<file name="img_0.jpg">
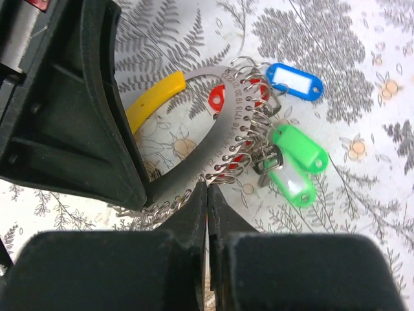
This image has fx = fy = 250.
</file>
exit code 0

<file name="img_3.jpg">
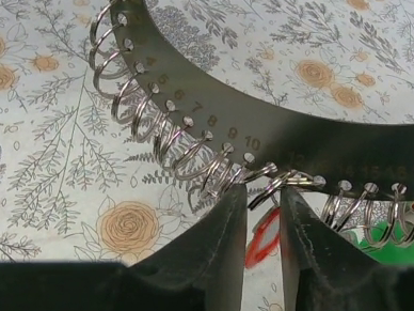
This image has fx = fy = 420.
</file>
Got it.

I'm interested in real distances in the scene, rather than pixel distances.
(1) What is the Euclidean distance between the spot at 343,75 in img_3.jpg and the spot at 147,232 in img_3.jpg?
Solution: 254 mm
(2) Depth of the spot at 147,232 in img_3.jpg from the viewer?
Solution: 295 mm
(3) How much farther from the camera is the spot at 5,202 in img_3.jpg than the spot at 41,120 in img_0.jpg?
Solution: 174 mm
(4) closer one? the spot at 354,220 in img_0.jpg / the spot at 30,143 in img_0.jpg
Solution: the spot at 30,143 in img_0.jpg
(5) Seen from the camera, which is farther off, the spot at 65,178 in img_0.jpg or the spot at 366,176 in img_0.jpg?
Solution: the spot at 366,176 in img_0.jpg
